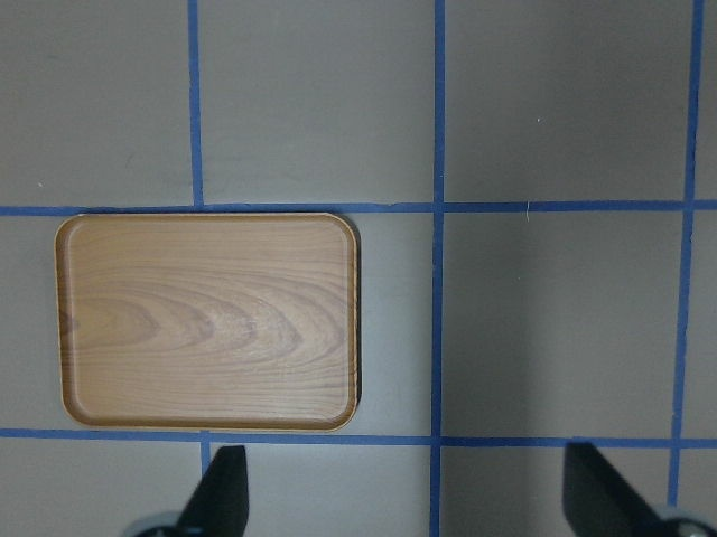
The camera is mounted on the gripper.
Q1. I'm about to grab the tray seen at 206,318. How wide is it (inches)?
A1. ~8.8 inches

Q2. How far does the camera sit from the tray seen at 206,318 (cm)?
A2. ~53.5 centimeters

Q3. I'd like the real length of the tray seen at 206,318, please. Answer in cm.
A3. ~31.6 centimeters

